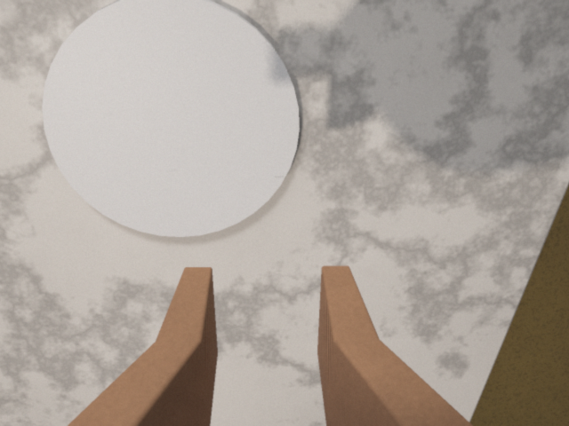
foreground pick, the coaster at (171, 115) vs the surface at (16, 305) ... the coaster at (171, 115)
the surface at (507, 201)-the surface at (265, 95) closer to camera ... the surface at (265, 95)
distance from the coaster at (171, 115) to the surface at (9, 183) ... 65 mm
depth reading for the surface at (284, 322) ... 233 mm
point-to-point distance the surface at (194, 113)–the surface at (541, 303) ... 1505 mm
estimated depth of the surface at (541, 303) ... 1475 mm
